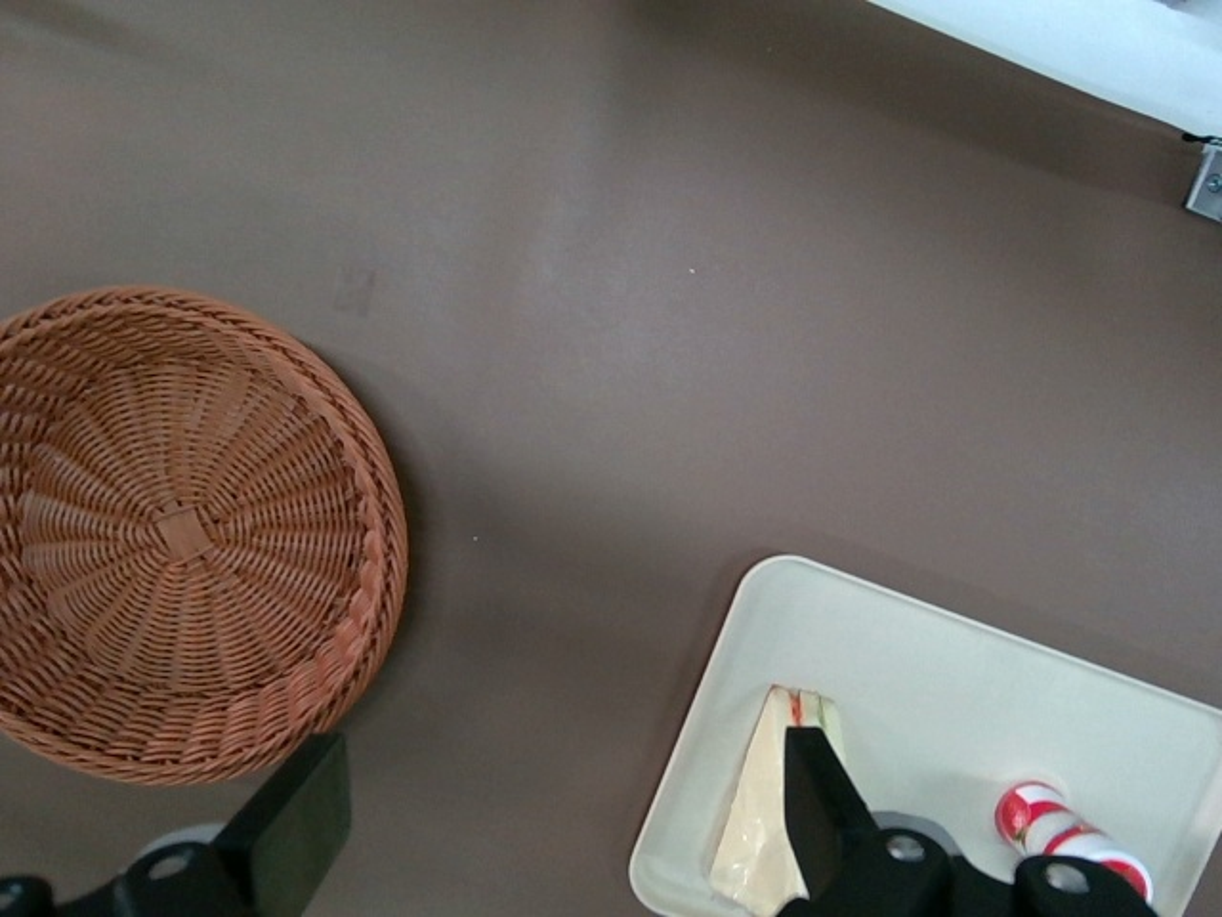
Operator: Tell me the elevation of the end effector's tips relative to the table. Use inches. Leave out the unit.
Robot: 12.9
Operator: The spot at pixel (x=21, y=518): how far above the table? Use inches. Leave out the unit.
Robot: 0.6
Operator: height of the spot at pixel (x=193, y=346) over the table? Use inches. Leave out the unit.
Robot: 1.1
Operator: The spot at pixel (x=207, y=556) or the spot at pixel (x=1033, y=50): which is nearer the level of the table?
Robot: spot at pixel (x=207, y=556)
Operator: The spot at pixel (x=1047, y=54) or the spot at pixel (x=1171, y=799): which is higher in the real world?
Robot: spot at pixel (x=1047, y=54)
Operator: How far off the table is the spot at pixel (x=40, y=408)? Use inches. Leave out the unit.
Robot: 0.9
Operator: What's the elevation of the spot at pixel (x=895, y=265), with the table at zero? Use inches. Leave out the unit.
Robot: 0.0
